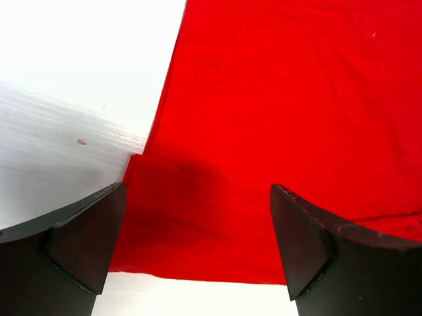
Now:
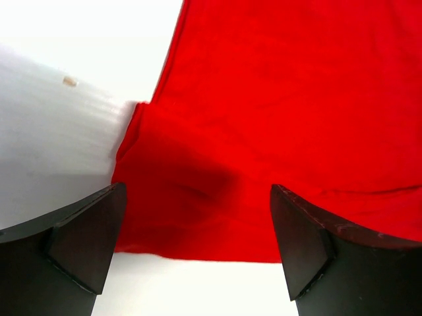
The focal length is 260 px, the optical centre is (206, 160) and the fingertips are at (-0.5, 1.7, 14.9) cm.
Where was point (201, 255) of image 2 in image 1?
[190, 275]
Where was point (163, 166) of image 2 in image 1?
[155, 201]
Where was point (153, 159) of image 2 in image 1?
[146, 196]
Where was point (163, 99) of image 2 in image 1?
[153, 150]
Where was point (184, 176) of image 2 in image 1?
[173, 208]
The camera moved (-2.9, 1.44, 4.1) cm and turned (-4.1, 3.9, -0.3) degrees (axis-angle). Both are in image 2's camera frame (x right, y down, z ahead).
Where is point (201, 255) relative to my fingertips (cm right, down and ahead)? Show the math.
Match in image 1: (190, 275)
Lens distortion: small
Without the rotation = (190, 275) rotated by (4.1, -3.9, 0.3) degrees = (172, 254)
Parallax in x = 172 − 201 = -29 px
Pixels from centre = 172 − 206 = -34 px
Depth = (focal length × move right − pixels from centre × move ahead) / parallax = (260 × (-2.9) − (-34) × 4.1) / (-29) = (-754 − (-139.4)) / (-29) = -614.6 / (-29) = 21.2 cm
Right of the camera = (x − centre x) × depth / focal length = (201 − 206) × 21.2 / 260 = -0.4 cm
Down from the camera = (y − centre y) × depth / focal length = (255 − 160) × 21.2 / 260 = 7.7 cm
From the fingertips = (right, down, depth) − fingertips = (-0.4, 7.7, 21.2) − (-0.5, 1.7, 14.9) = (0.1, 6.0, 6.3) cm
Between the fingers? no
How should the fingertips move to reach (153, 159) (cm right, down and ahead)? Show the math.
Match in image 1: (146, 196)
Lens distortion: small
Without the rotation = (146, 196) rotated by (4.1, -3.9, 0.3) degrees = (127, 177)
Parallax in x = 127 − 153 = -26 px
Pixels from centre = 127 − 206 = -79 px
Depth = (focal length × move right − pixels from centre × move ahead) / parallax = (260 × (-2.9) − (-79) × 4.1) / (-26) = (-754 − (-323.9)) / (-26) = -430.1 / (-26) = 16.5 cm
Right of the camera = (x − centre x) × depth / focal length = (153 − 206) × 16.5 / 260 = -3.4 cm
Down from the camera = (y − centre y) × depth / focal length = (159 − 160) × 16.5 / 260 = -0.1 cm
From the fingertips = (right, down, depth) − fingertips = (-3.4, -0.1, 16.5) − (-0.5, 1.7, 14.9) = (-2.9, -1.8, 1.6) cm
Between the fingers? no
